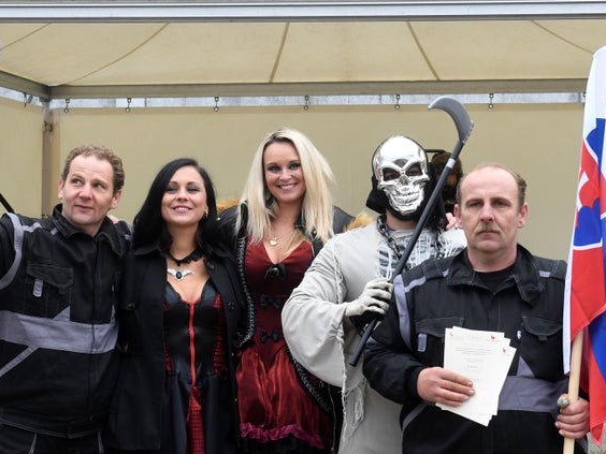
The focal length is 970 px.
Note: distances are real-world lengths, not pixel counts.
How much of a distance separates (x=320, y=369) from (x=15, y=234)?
114cm

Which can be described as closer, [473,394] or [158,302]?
[473,394]

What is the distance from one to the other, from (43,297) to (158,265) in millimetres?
450

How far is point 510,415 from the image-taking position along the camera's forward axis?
2672mm

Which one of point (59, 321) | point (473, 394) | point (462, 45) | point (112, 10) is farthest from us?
point (462, 45)

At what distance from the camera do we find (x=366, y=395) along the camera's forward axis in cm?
333

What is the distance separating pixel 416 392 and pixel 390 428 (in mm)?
576

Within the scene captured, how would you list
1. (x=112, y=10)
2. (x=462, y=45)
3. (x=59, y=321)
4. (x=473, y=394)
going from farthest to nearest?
(x=462, y=45) > (x=112, y=10) > (x=59, y=321) > (x=473, y=394)

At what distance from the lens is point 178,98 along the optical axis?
19.9 ft

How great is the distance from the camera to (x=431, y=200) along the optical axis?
10.2ft

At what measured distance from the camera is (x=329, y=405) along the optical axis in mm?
3661

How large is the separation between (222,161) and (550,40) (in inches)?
82.4

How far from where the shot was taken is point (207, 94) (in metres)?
6.06

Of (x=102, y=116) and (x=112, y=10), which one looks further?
(x=102, y=116)

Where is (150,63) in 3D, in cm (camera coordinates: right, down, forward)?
(-91, -97, 575)

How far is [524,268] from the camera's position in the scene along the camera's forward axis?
9.18 ft

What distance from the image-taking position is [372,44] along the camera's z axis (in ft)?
18.0

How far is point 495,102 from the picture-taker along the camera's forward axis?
19.5 feet

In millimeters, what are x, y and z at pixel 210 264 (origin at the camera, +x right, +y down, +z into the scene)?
(-345, 140, 3580)

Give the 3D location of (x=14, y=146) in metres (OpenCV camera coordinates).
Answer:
(-1.76, -0.49, 5.84)

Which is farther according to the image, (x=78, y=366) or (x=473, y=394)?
(x=78, y=366)

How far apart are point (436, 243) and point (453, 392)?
82cm

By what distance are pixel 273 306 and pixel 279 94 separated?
2.63 metres
